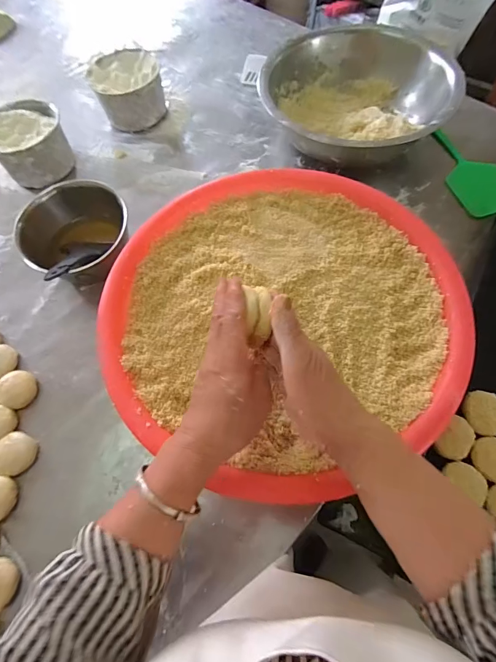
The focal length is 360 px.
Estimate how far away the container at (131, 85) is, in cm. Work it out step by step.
Edge pixels: (126, 49), (126, 133)
Actual size ≈ 17.5 cm
Size in the image = 133 − 49 = 84 px
Distance = focal length × actual size / size in the image = 360 × 17.5 / 84 = 75.0 cm
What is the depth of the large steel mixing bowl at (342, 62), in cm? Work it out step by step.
Edge pixels: (257, 89), (466, 89)
Actual size ≈ 39.8 cm
Size in the image = 466 − 257 = 209 px
Distance = focal length × actual size / size in the image = 360 × 39.8 / 209 = 68.6 cm
